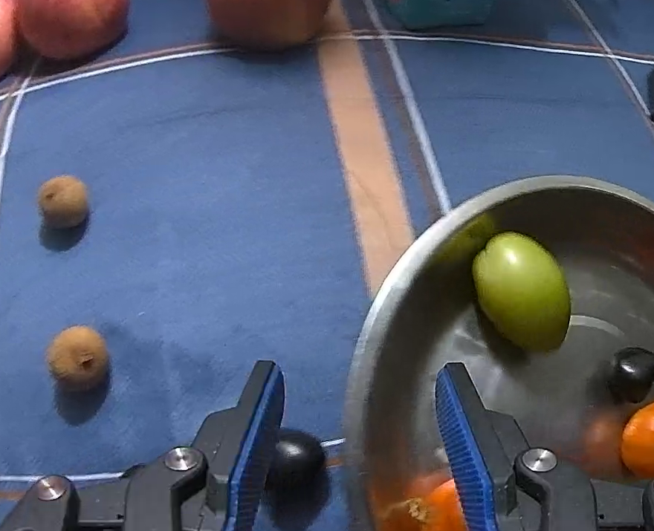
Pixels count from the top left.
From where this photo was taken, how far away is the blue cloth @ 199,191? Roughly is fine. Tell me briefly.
Estimated at 0.21 m.
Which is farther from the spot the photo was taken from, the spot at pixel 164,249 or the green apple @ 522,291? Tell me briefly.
The spot at pixel 164,249.
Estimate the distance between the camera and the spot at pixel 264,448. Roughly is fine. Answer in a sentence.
The depth is 0.09 m.
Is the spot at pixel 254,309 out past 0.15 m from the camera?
Yes
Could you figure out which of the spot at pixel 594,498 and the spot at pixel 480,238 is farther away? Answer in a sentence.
The spot at pixel 480,238 is deeper.
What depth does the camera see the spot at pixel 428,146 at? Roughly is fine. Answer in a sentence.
I'd estimate 0.23 m.
